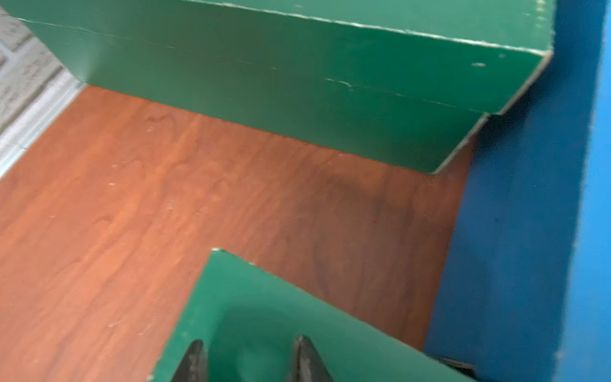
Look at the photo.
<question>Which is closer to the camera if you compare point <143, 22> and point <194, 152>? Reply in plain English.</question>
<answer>Between point <143, 22> and point <194, 152>, the one closer to the camera is point <143, 22>.</answer>
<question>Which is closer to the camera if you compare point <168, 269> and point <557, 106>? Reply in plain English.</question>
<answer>Between point <168, 269> and point <557, 106>, the one closer to the camera is point <557, 106>.</answer>
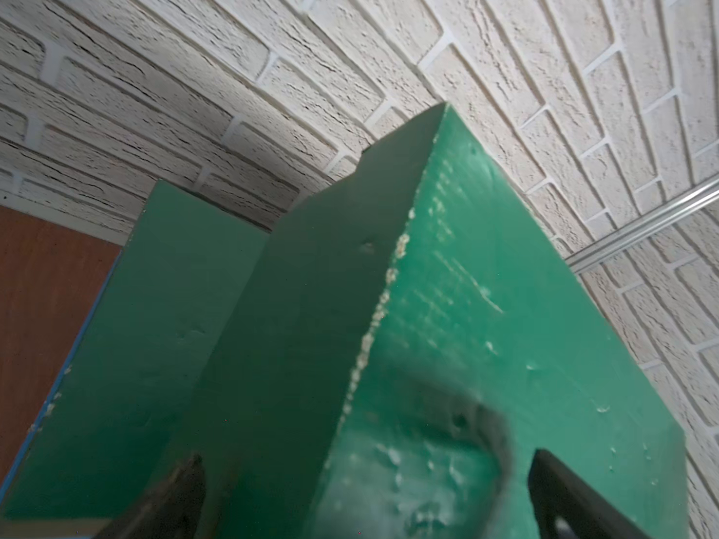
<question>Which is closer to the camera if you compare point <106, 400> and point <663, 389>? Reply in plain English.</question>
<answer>Between point <106, 400> and point <663, 389>, the one closer to the camera is point <106, 400>.</answer>
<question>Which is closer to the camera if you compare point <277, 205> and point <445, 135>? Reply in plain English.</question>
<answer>Between point <277, 205> and point <445, 135>, the one closer to the camera is point <445, 135>.</answer>
